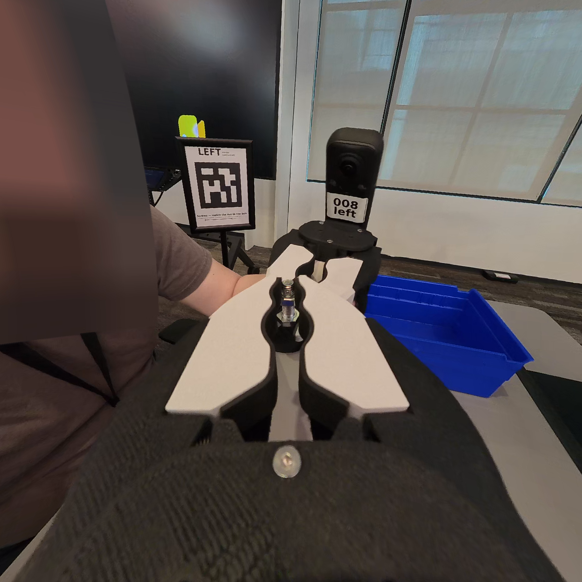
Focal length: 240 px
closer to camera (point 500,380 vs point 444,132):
point 500,380
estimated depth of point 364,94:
2.32 meters
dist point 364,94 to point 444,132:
0.83 meters
